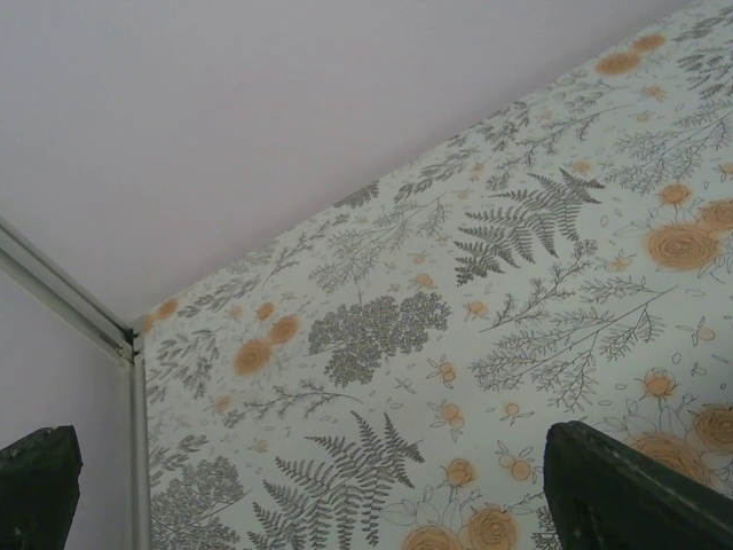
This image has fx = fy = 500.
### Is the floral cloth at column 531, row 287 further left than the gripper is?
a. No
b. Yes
a

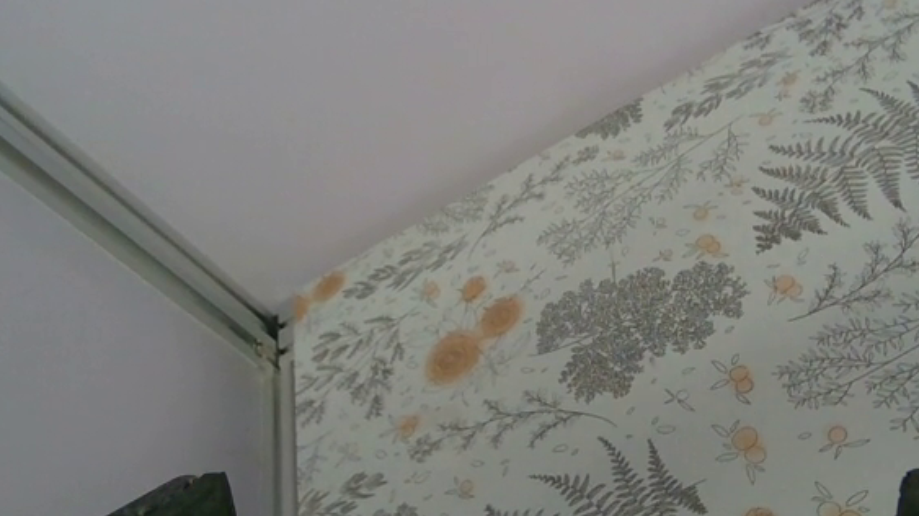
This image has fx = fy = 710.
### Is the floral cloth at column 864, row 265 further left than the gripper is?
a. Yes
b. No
b

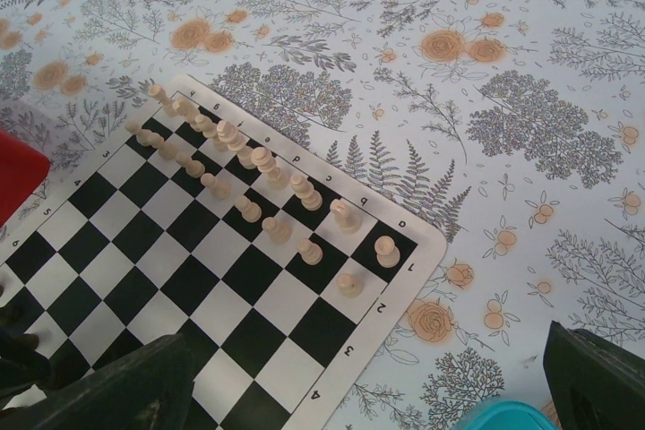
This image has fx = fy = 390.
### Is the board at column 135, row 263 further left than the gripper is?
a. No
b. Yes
b

